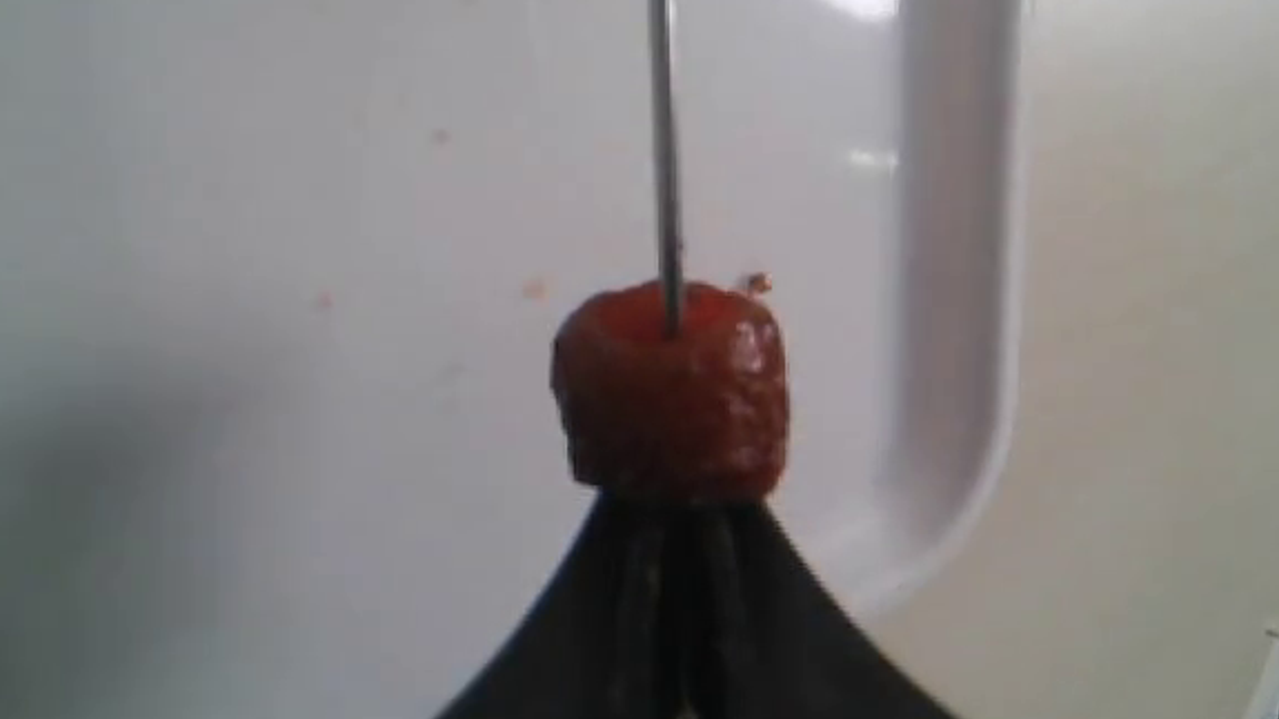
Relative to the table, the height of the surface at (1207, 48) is 0.0 cm.
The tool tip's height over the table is 3.8 cm.
